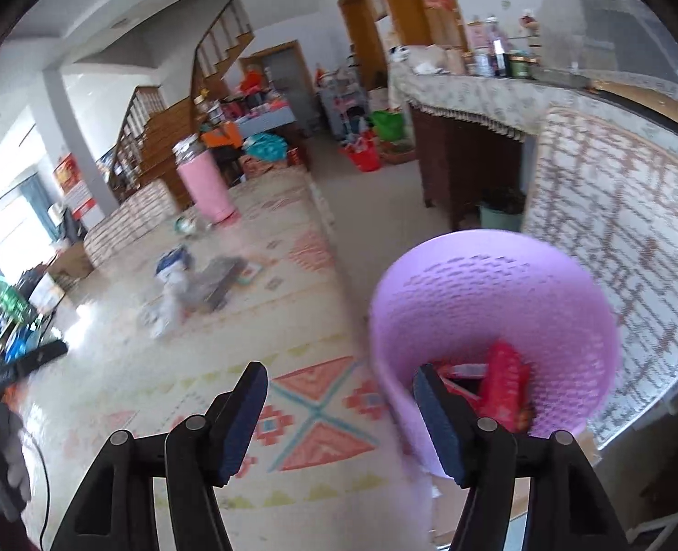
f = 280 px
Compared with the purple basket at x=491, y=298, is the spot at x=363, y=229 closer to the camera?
No.

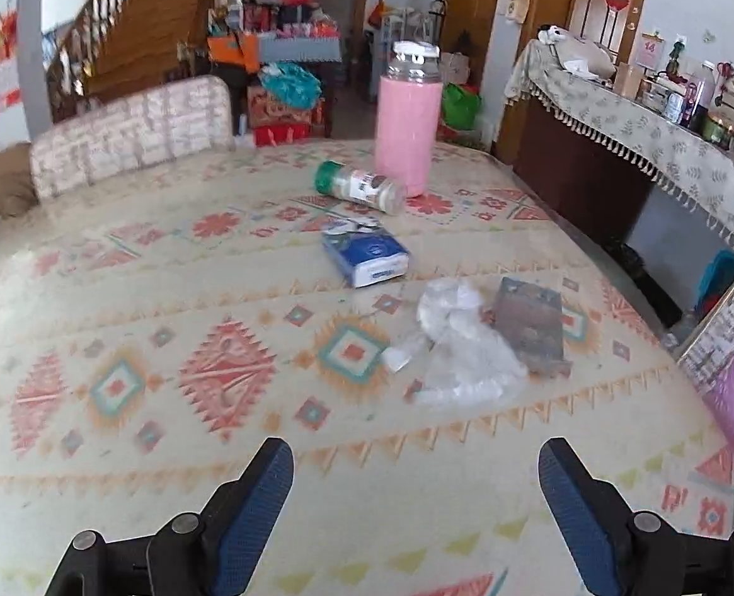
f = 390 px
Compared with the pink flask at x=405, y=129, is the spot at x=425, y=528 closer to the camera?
Yes.

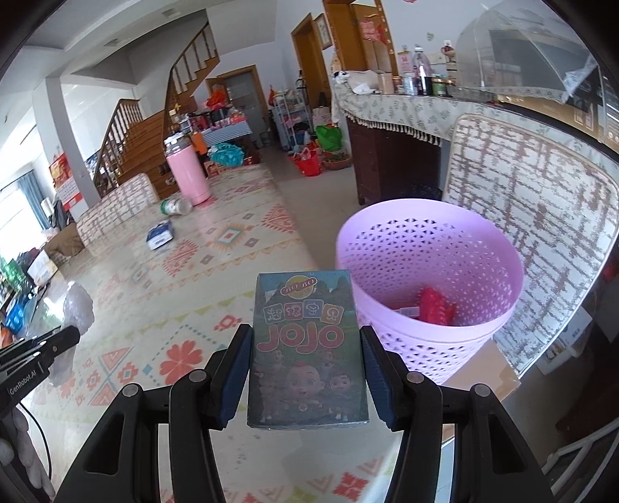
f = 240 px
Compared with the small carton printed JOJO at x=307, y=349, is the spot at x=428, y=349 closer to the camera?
No.

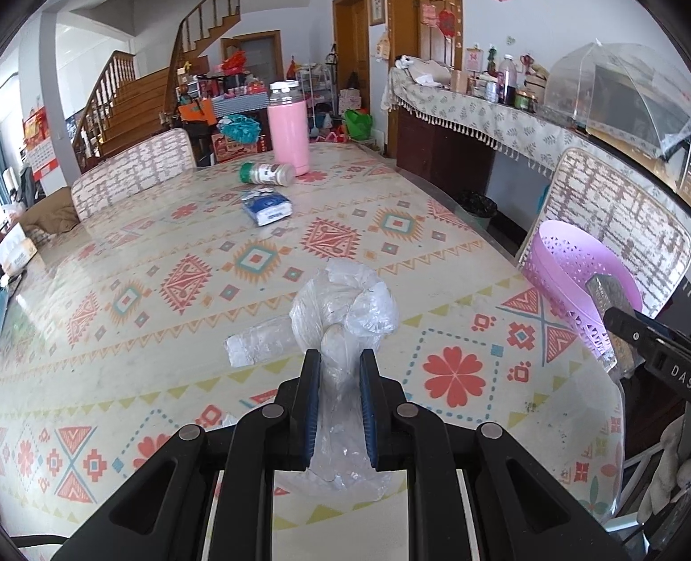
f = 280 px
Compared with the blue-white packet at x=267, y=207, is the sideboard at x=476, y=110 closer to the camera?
No.

